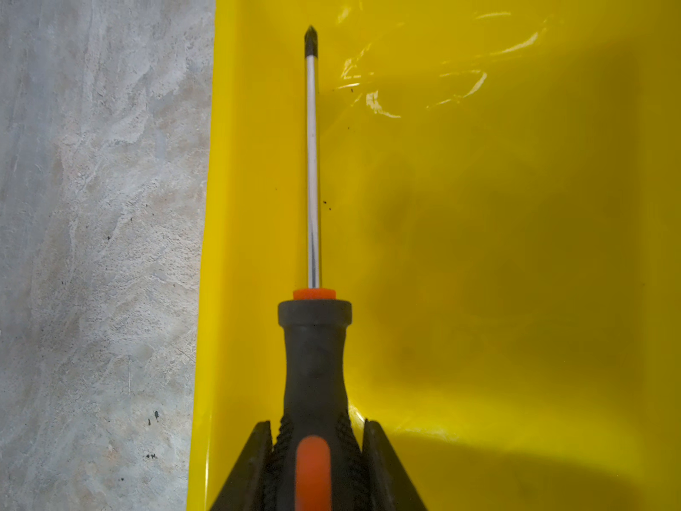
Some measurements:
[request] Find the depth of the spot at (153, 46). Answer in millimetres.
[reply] Its depth is about 222 millimetres.
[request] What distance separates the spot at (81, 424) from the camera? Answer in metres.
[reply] I'd estimate 0.207 metres.
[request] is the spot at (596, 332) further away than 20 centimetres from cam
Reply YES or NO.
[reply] NO.
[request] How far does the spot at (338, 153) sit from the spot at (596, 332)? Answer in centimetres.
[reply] Approximately 14.3 centimetres.
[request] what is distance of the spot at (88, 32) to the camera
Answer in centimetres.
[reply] Somewhere near 24.2 centimetres.
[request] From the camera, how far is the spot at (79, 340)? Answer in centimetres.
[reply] That's 21.5 centimetres.
